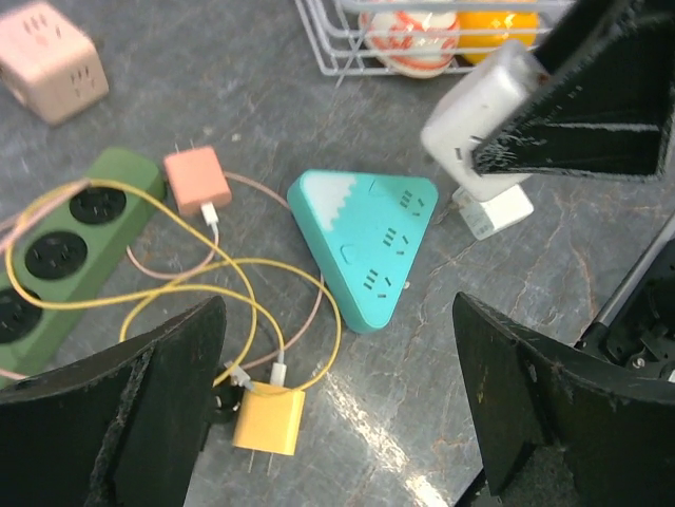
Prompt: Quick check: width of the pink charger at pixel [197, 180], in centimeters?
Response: 4.1 cm

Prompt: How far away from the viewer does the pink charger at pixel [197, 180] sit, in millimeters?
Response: 322 mm

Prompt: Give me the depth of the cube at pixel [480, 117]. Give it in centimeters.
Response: 20.7 cm

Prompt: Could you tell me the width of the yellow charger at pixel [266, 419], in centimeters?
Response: 4.1 cm

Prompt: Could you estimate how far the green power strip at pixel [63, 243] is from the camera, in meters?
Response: 0.275 m

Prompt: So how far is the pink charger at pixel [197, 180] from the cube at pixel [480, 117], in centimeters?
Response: 21.6 cm

